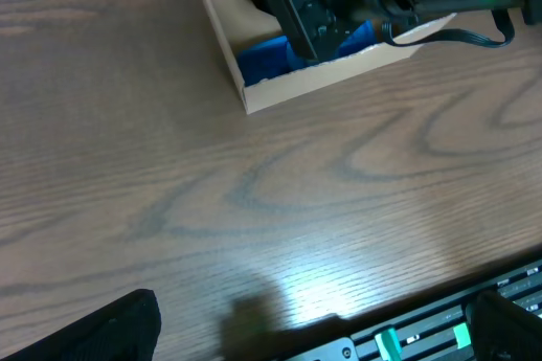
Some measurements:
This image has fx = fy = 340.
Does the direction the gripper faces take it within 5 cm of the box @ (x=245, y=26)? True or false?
False
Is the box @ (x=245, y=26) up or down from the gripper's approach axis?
Up
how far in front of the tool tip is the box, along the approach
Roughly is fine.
32 cm
